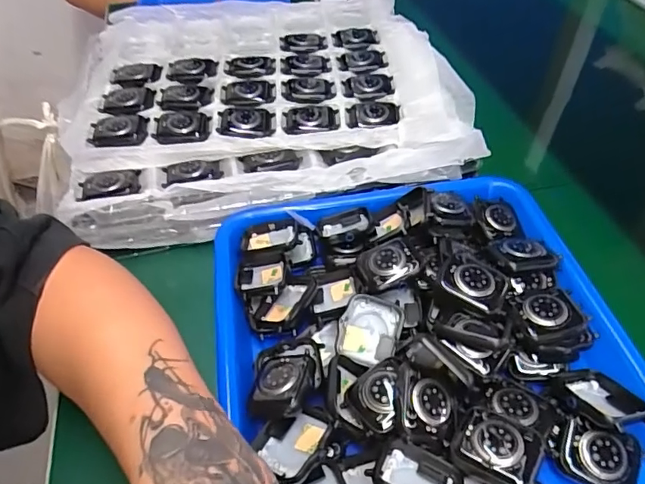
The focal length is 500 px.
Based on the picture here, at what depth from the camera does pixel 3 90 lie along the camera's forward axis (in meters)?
1.28

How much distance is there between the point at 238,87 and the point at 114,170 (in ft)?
0.46

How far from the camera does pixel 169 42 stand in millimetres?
552

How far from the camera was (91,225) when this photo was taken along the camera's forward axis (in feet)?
1.28

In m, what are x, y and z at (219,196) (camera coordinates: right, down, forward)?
(-0.080, -0.035, 0.390)

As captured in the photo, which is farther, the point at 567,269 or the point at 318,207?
the point at 318,207

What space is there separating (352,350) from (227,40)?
39.6 cm

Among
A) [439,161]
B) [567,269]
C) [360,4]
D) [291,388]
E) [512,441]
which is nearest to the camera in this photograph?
[512,441]

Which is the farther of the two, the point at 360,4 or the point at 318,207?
the point at 360,4

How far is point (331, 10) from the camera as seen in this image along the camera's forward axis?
1.903ft

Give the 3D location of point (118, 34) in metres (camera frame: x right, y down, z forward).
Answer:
(-0.231, -0.235, 0.568)

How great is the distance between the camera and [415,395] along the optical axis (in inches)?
10.82

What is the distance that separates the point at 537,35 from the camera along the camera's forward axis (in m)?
0.87

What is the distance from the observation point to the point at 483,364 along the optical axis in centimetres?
29.3

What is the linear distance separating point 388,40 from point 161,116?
0.25 meters

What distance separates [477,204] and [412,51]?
19.7 cm

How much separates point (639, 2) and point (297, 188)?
0.63 m

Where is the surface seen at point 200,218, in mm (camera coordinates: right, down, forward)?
(-96, -19, 394)

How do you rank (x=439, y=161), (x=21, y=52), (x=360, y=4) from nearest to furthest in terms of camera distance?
(x=439, y=161), (x=360, y=4), (x=21, y=52)

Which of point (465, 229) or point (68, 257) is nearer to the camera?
point (68, 257)

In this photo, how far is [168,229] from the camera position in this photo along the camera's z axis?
39.5cm

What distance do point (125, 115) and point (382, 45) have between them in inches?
10.55

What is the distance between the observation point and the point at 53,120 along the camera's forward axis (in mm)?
485
